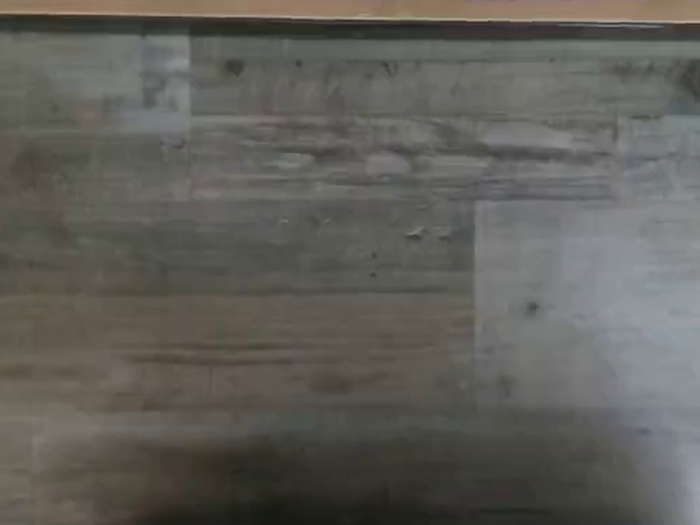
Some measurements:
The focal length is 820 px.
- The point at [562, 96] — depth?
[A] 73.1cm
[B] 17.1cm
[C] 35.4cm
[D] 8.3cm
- A
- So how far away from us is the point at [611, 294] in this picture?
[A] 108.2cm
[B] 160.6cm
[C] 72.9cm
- C
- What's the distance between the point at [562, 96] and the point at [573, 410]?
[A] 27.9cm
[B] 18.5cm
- A
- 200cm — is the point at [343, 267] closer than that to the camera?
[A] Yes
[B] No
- A
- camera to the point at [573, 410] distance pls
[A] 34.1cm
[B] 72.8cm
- B
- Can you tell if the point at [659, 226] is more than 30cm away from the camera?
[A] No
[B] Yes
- B
